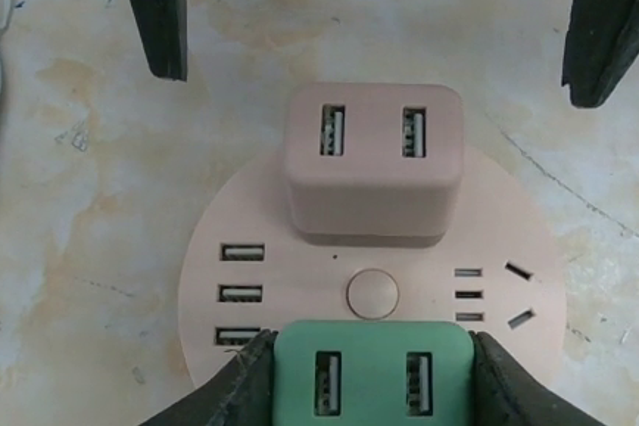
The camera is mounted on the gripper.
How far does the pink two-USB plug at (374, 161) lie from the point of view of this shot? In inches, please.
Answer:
Roughly 5.3 inches
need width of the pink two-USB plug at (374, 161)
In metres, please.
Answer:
Roughly 0.038 metres
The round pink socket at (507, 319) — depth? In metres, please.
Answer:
Roughly 0.176 metres
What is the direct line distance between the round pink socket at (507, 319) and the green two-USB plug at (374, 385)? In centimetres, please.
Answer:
Roughly 6.4 centimetres
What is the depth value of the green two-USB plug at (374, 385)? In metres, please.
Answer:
Roughly 0.124 metres
